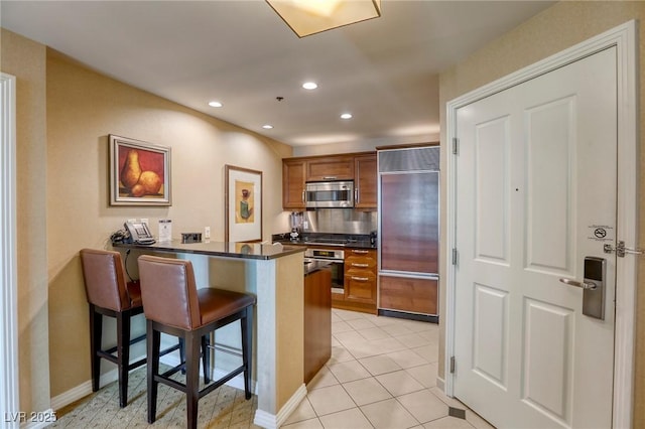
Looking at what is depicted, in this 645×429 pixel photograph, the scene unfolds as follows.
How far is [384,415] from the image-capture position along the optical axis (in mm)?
1969

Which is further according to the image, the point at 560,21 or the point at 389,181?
the point at 389,181

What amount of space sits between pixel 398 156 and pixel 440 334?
7.14ft

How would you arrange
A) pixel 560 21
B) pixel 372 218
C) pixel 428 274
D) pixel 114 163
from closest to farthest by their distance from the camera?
pixel 560 21, pixel 114 163, pixel 428 274, pixel 372 218

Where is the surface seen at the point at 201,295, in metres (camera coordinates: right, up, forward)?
(-0.86, -0.57, 2.08)

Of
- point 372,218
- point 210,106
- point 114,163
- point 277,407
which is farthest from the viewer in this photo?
point 372,218

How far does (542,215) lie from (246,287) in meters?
1.92

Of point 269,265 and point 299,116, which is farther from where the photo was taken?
point 299,116

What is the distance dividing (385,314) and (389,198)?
152 cm

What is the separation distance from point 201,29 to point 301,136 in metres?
2.69

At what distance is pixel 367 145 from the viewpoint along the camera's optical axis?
466cm

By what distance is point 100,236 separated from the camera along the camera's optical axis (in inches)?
90.2

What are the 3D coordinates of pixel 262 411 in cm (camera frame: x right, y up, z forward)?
(-38, -125, 186)

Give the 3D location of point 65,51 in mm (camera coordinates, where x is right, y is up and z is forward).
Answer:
(-1704, 1077, 1947)

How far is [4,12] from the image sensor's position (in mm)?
1556

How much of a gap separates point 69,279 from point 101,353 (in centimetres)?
59

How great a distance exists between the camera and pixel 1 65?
1681 mm

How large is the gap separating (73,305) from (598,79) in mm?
3424

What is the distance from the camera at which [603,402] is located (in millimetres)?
1350

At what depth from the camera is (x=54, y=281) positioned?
2.03m

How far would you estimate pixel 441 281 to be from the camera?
89.5 inches

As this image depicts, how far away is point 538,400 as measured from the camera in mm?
1625
